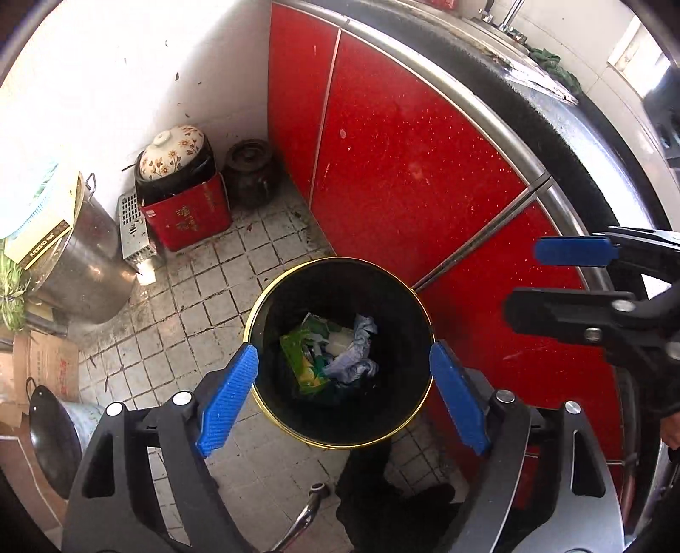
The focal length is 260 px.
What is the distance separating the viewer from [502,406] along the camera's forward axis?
0.199 ft

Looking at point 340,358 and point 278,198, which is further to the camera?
point 278,198

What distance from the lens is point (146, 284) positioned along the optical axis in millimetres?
747

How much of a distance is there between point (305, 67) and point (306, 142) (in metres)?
0.21

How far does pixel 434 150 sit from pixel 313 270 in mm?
224

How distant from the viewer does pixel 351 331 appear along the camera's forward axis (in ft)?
1.66

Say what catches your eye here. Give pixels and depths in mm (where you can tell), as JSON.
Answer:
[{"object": "steel stockpot", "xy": [85, 264]}, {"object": "dark jar", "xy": [250, 170], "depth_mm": 751}, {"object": "crumpled blue-white wrapper", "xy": [355, 362], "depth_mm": 445}, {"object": "green package", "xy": [304, 355], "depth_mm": 456}, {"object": "floral-lidded pot", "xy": [171, 154], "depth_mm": 553}]

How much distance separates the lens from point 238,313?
78.4 centimetres

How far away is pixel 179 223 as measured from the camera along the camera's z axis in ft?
2.31

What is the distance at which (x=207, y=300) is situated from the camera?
77.9cm

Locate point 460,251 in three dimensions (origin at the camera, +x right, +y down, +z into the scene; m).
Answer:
(0.161, -0.034, 0.328)

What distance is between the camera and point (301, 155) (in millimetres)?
680

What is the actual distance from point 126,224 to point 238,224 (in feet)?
1.40

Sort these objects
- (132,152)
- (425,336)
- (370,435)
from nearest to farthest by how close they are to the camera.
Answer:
(370,435) → (425,336) → (132,152)

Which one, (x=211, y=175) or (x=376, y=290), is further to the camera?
(x=211, y=175)

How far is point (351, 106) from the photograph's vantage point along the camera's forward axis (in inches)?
15.21

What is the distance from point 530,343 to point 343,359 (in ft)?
1.00

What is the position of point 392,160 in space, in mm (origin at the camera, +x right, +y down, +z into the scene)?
(79, -178, 369)
